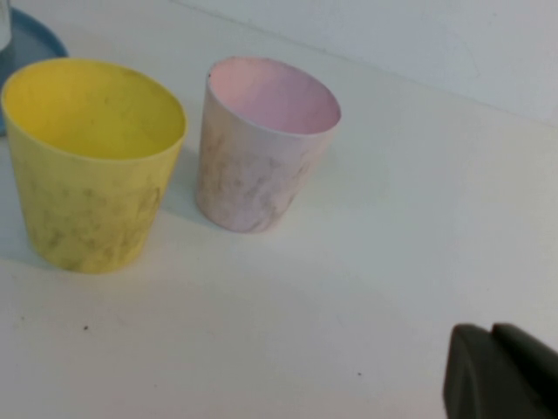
(1) please estimate depth for the yellow cup at (x=88, y=167)
Report lengths in millimetres.
Solution: Around 243 millimeters
(2) What depth would a depth sensor at the camera report for the pink cup at (x=262, y=144) (millimetres)?
Solution: Around 311 millimeters
(3) Is distance camera to point (x=498, y=292) smaller than 300 millimeters?
Solution: No
(4) Which of the two, point (x=129, y=365) or point (x=443, y=348), is further from the camera?
Solution: Point (x=443, y=348)
(5) Between point (x=499, y=117) and point (x=190, y=376), what's the distance (millimetres)?
Solution: Around 557 millimeters
